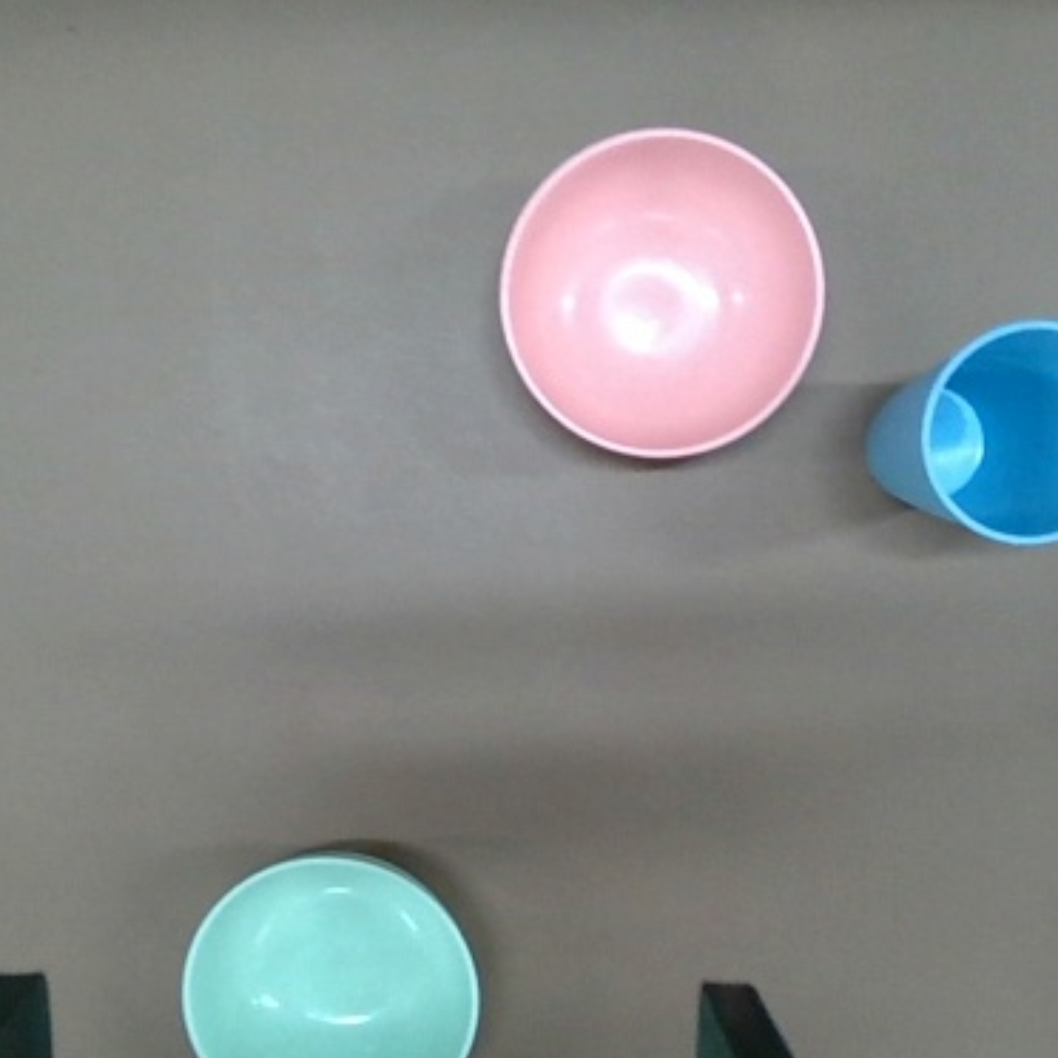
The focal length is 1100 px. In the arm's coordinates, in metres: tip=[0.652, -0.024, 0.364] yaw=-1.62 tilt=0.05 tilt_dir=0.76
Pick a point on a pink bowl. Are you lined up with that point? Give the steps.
Pink bowl: pixel (661, 274)
Where the gripper would land: (456, 666)
Error right in the image ~ 0.095 m
Error up in the image ~ 0.181 m
Image right, in the arm's axes = (cos(yaw), sin(yaw)) = (cos(-1.62), sin(-1.62)) = (-0.049, -0.999)
Image up, in the arm's axes = (-sin(yaw), cos(yaw)) = (0.999, -0.049)
Move = error right * image right + error up * image up = 0.095 * (-0.049, -0.999) + 0.181 * (0.999, -0.049) = (0.176, -0.104) m
Goal = tip + move = (0.652, -0.024) + (0.176, -0.104) = (0.828, -0.128) m
Distance to move = sqrt(0.176**2 + (-0.104)**2) = 0.204 m
Lined up (within 0.02 m)? 0.204 >= 0.02, so no
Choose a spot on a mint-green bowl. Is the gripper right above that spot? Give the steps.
Mint-green bowl: pixel (331, 991)
Where the gripper would land: (456, 666)
Error right in the image ~ -0.064 m
Error up in the image ~ -0.162 m
Image right, in the arm's axes = (cos(yaw), sin(yaw)) = (cos(-1.62), sin(-1.62)) = (-0.049, -0.999)
Image up, in the arm's axes = (-sin(yaw), cos(yaw)) = (0.999, -0.049)
Move = error right * image right + error up * image up = -0.064 * (-0.049, -0.999) + (-0.162) * (0.999, -0.049) = (-0.159, 0.072) m
Goal = tip + move = (0.652, -0.024) + (-0.159, 0.072) = (0.493, 0.048) m
Distance to move = sqrt((-0.159)**2 + 0.072**2) = 0.175 m
Lined up (within 0.02 m)? 0.175 >= 0.02, so no
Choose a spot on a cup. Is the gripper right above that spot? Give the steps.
Cup: pixel (1013, 442)
Where the gripper would land: (456, 666)
Error right in the image ~ 0.248 m
Error up in the image ~ 0.102 m
Image right, in the arm's axes = (cos(yaw), sin(yaw)) = (cos(-1.62), sin(-1.62)) = (-0.049, -0.999)
Image up, in the arm's axes = (-sin(yaw), cos(yaw)) = (0.999, -0.049)
Move = error right * image right + error up * image up = 0.248 * (-0.049, -0.999) + 0.102 * (0.999, -0.049) = (0.090, -0.253) m
Goal = tip + move = (0.652, -0.024) + (0.090, -0.253) = (0.742, -0.277) m
Distance to move = sqrt(0.090**2 + (-0.253)**2) = 0.269 m
Lined up (within 0.02 m)? 0.269 >= 0.02, so no
